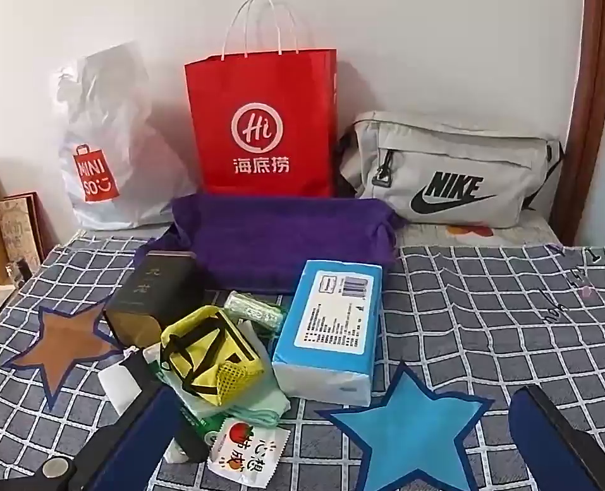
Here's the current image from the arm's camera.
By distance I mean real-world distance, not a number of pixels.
Measured point to point, point (236, 23) and point (85, 62) are 11.3 inches apart.
The distance between the lens and point (354, 133) is 26.3 inches.
Along the camera's viewing axis, point (228, 19) is 24.6 inches out.
Point (236, 23) appears at a camera distance of 24.8 inches.
Measured from the camera, point (408, 344) is 16.1 inches away.
In the depth comparison of point (405, 416) and point (266, 87), the closer one is point (405, 416).
The camera sees point (85, 62) at a depth of 18.8 inches.
